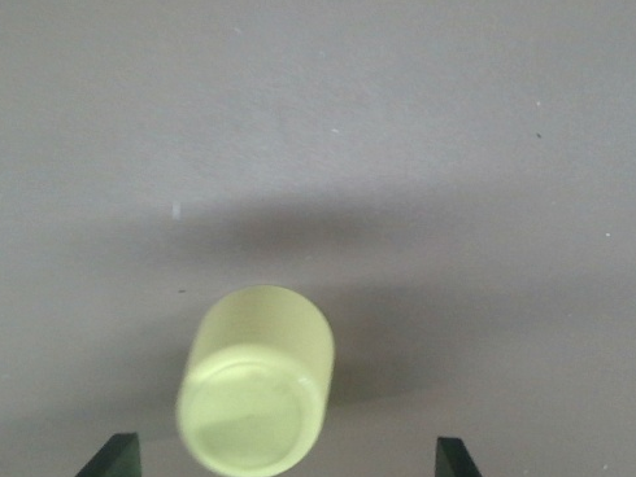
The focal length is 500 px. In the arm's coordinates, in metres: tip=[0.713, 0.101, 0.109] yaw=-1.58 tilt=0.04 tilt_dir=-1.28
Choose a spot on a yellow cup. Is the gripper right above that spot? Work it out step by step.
Yellow cup: at (258, 373)
Where the gripper would land: (294, 413)
Offset right in the image ≈ -0.013 m
Offset up in the image ≈ 0.017 m
Image right, in the arm's axes = (cos(yaw), sin(yaw)) = (cos(-1.58), sin(-1.58)) = (-0.009, -1.000)
Image up, in the arm's axes = (-sin(yaw), cos(yaw)) = (1.000, -0.009)
Move = offset right × image right + offset up × image up = -0.013 × (-0.009, -1.000) + 0.017 × (1.000, -0.009) = (0.017, 0.013) m
New position = tip + move = (0.713, 0.101) + (0.017, 0.013) = (0.730, 0.114) m
Length of the move = √(0.017² + 0.013²) = 0.021 m
Lined up (within 0.02 m)? 0.021 ≥ 0.02, so no
